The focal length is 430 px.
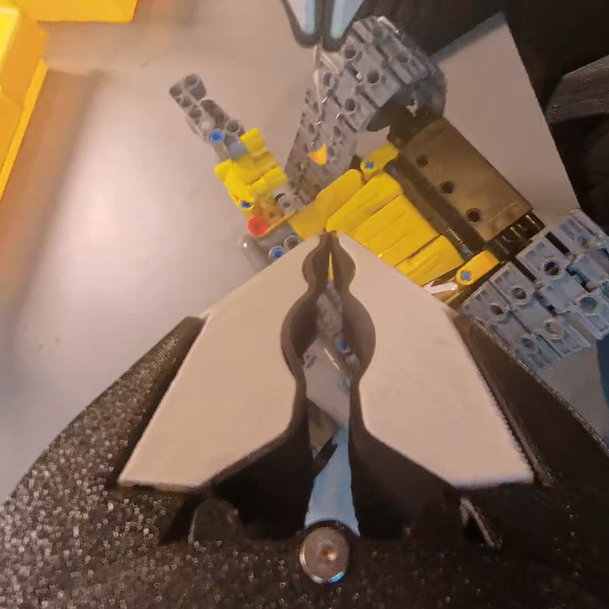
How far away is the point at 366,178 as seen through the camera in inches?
7.17

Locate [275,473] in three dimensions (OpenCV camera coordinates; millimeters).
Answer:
(-4, 27, 72)

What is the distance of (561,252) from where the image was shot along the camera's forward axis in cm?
14.4

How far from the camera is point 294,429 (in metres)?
0.073

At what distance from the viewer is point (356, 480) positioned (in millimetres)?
245

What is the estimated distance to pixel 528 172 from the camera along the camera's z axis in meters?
0.272

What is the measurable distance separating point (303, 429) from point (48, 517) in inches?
1.47

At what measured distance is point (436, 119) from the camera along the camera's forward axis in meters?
0.176

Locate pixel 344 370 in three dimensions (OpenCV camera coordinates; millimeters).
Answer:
(17, 26, 172)

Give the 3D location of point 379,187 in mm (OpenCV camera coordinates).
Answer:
(33, -50, 177)

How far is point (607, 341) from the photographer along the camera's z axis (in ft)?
0.798

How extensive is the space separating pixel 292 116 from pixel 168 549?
0.306 meters

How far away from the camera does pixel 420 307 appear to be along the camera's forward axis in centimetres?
9.8

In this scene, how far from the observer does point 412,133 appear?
0.580 ft

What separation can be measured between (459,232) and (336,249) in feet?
0.235
